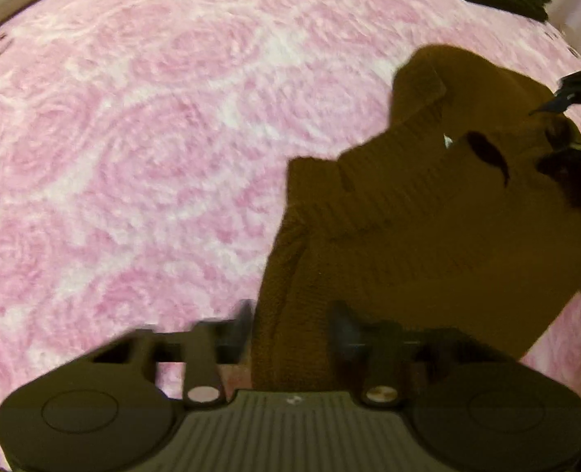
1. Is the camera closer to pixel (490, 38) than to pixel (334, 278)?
No.
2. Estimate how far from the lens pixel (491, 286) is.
187 mm.
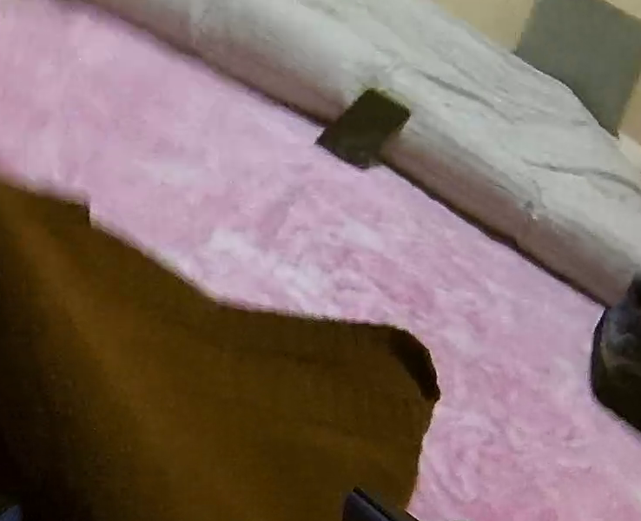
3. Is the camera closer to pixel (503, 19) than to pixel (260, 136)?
No.
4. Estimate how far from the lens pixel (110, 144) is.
489 mm.
